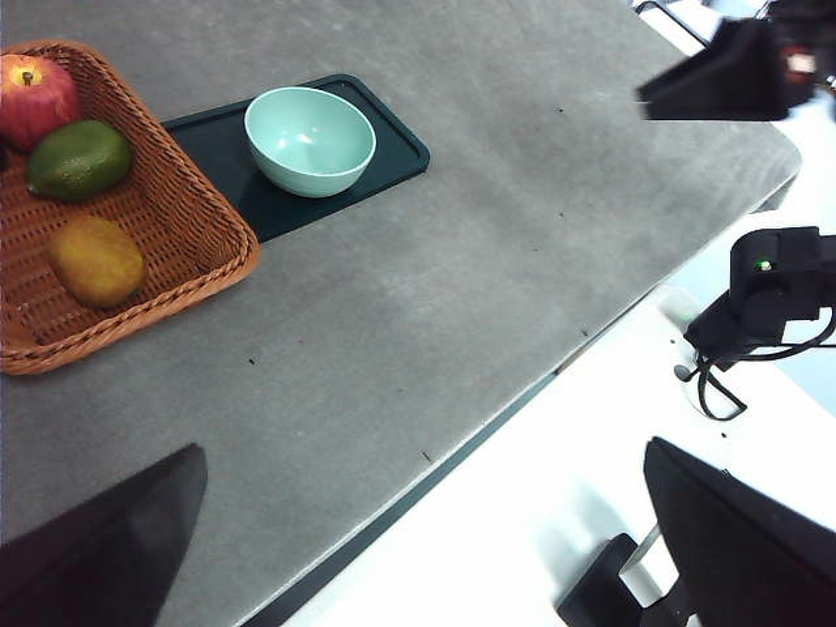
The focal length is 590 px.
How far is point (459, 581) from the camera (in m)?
0.421
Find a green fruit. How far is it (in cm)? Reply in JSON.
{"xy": [79, 157], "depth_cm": 45.9}
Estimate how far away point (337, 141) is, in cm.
60.5
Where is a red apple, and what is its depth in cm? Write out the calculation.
Position in the image: (35, 99)
Endpoints: (41, 58), (41, 137)
Size in pixels = 137 - 58 = 79 px
Physical size ≈ 6.5 cm
Distance from the camera = focal length × physical size / size in pixels = 590 × 6.5 / 79 = 48.5 cm
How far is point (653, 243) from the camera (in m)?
0.699
